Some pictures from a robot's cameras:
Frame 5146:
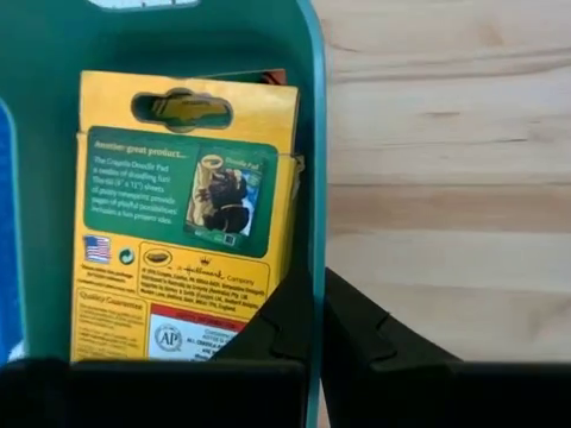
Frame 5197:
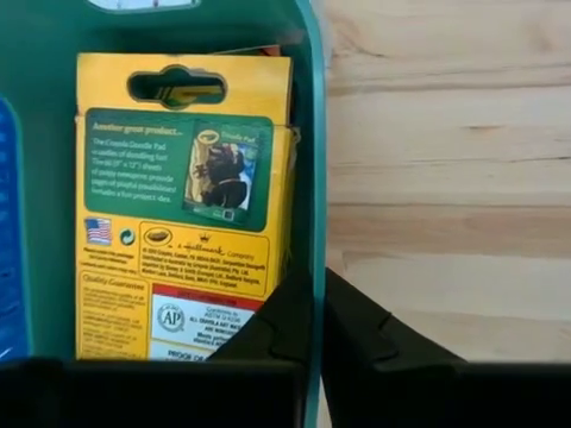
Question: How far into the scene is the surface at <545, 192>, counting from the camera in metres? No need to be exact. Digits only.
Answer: 0.26

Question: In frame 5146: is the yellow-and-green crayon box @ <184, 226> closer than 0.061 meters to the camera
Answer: No.

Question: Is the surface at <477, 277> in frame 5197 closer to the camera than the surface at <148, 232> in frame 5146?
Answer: No.

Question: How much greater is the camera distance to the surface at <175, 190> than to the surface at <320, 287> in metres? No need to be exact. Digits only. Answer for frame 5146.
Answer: 0.03

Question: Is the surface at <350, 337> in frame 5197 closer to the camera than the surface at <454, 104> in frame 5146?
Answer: Yes.

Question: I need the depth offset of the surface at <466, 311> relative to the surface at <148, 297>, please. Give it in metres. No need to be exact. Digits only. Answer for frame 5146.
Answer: 0.18

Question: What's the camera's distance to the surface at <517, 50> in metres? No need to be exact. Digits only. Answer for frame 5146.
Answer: 0.27

